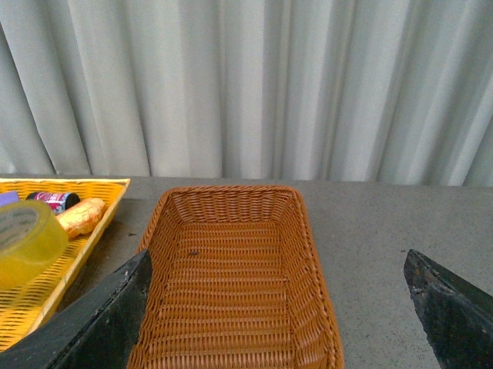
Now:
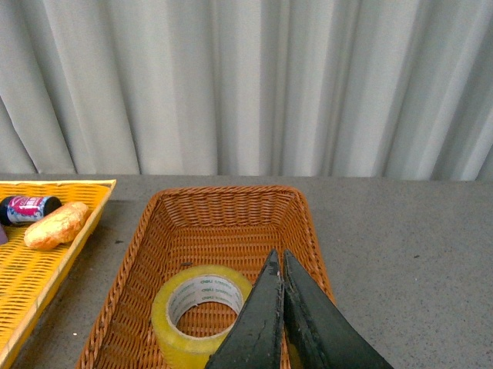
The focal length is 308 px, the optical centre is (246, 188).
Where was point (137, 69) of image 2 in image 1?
[151, 79]
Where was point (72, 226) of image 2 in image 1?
[91, 218]
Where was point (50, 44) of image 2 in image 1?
[74, 56]
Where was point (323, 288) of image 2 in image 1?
[315, 271]
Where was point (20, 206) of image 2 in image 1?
[44, 200]
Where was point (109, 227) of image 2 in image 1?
[123, 222]
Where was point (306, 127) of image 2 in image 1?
[305, 134]
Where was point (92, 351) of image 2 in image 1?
hidden
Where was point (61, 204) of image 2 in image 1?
[79, 200]
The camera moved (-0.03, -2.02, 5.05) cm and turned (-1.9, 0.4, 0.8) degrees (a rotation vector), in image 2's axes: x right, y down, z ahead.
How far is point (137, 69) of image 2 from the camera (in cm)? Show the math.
Same point in image 1: (151, 79)
Lens distortion: small
Without the rotation = (151, 79) rotated by (1.9, -0.4, -0.8) degrees = (146, 68)
Disparity in x = 146 − 137 = 9 px, too small to triangulate
Depth ≈ 56.7 cm
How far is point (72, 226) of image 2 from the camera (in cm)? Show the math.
Same point in image 1: (91, 218)
Lens distortion: small
Without the rotation = (91, 218) rotated by (1.9, -0.4, -0.8) degrees = (89, 210)
Disparity in x = 89 − 72 = 17 px
Pixels from centre = 89 − 246 = -157 px
Depth = (focal length × move right − pixels from centre × move ahead) / disparity = (308 × (-0.03) − (-157) × 5.05) / 17 = (-9.24 − (-792.85)) / 17 = 783.61 / 17 = 46.1 cm
